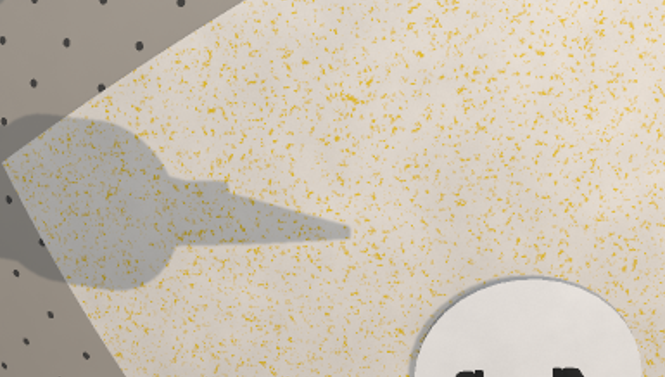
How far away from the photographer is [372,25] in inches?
10.30

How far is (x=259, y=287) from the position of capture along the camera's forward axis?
0.300 meters

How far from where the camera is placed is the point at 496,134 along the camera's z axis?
0.262 m

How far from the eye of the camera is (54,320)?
33.2cm

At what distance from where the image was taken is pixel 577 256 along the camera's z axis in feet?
0.877

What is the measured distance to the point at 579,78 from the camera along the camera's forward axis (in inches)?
9.83

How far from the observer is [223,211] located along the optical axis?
0.966ft

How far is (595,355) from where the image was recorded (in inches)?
10.71

